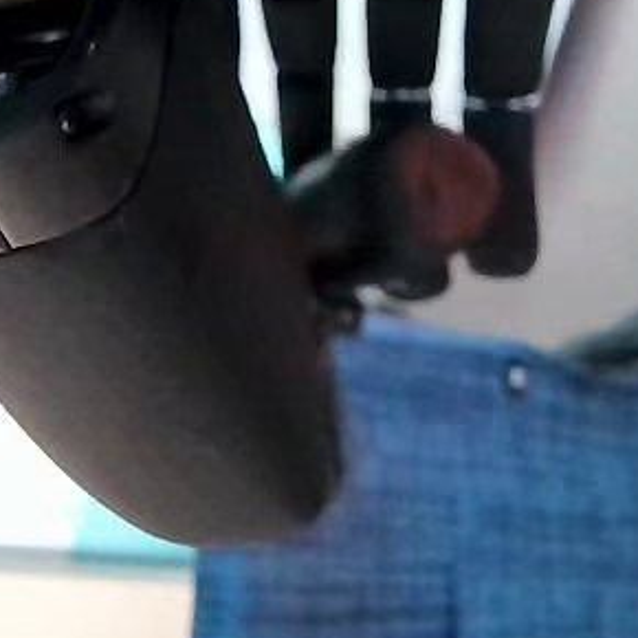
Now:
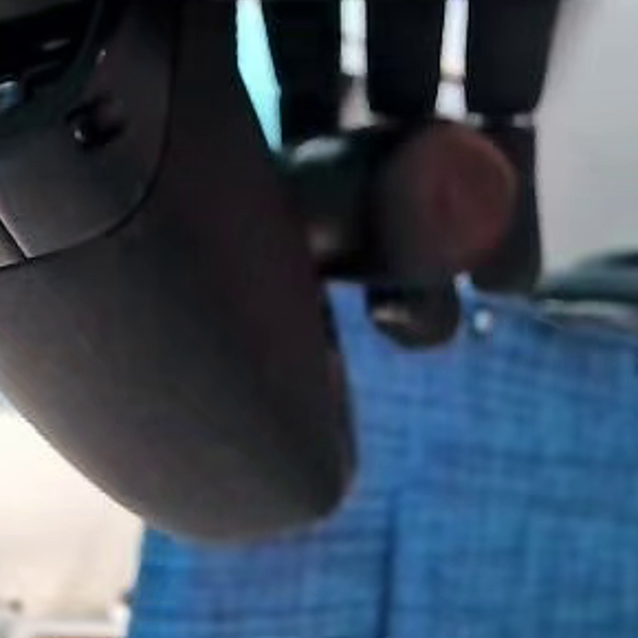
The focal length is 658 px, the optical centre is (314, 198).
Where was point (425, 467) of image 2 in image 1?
[479, 536]
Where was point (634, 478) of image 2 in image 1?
out of view
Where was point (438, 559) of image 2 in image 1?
out of view
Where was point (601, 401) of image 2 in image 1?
out of view
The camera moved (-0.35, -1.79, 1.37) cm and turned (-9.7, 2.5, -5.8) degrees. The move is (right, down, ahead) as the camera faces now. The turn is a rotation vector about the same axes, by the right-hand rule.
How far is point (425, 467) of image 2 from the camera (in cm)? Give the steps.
Same point in image 1: (479, 536)
Lens distortion: small
With the camera's turn undone = (479, 536) rotated by (9.7, -2.5, 5.8) degrees = (412, 415)
Parallax in y = 415 - 467 = -52 px
Pixels from centre = 415 - 198 = 217 px
Depth = (focal length * move down - pixels from centre * move ahead) / parallax = (658 * (-1.79) - 217 * 1.37) / (-52) = (-1177.82 - 297.29) / (-52) = -1475.11 / (-52) = 28.4 cm
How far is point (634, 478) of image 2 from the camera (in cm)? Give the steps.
Same point in image 1: out of view, so can't triangulate
Depth ≈ 33.7 cm
